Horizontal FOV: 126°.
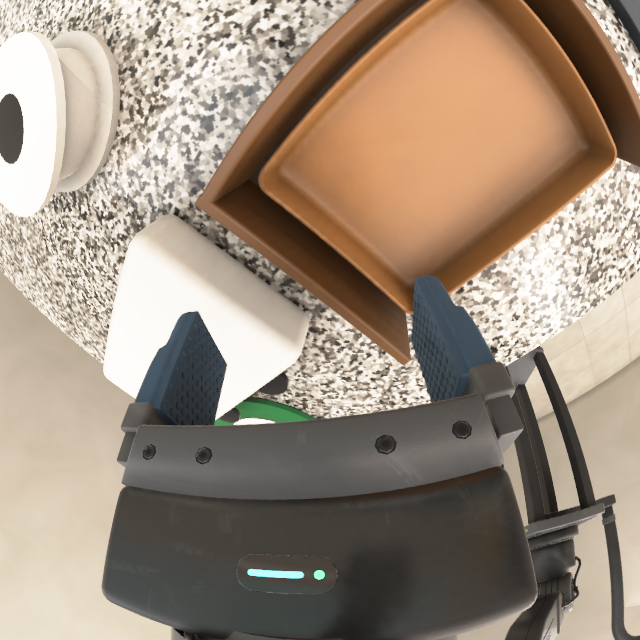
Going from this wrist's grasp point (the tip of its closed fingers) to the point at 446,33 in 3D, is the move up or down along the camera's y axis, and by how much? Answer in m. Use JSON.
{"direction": "up", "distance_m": 0.158}

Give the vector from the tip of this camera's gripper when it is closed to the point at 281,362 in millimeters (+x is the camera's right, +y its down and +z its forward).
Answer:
(-23, 28, 75)

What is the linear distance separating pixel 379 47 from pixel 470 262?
0.132m

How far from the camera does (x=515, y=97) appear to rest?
10.6cm

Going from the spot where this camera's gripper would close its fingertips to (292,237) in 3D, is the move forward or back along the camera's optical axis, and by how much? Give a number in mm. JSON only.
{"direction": "forward", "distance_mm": 34}

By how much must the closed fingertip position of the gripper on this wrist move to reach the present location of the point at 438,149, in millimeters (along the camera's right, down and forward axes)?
(73, -101, 8)

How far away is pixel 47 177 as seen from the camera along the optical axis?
0.120 meters

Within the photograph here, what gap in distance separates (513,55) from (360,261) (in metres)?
0.164

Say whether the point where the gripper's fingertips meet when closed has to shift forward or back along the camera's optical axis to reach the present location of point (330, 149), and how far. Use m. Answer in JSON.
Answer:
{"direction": "forward", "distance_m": 0.019}

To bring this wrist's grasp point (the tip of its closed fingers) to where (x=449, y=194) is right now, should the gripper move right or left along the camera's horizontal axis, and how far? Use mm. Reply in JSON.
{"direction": "right", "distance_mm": 84}

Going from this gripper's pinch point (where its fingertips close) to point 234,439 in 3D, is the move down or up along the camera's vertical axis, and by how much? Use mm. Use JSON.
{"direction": "down", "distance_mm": 26}

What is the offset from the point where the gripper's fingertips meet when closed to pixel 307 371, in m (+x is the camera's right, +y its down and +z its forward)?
(-0.008, 0.050, 0.163)

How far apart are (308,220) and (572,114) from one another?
18.4 centimetres

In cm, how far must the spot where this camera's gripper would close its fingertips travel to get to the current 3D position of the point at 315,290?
3.2

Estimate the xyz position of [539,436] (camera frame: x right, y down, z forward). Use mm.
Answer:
(572, 304, 566)

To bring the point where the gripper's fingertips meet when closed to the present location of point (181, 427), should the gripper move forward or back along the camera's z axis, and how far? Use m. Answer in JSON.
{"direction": "back", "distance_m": 0.062}

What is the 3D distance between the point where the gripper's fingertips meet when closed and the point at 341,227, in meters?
0.080

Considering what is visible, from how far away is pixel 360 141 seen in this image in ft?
0.474

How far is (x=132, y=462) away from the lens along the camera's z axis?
0.201 ft

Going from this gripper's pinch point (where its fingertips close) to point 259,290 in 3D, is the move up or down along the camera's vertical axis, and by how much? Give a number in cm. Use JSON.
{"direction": "up", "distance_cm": 2.5}
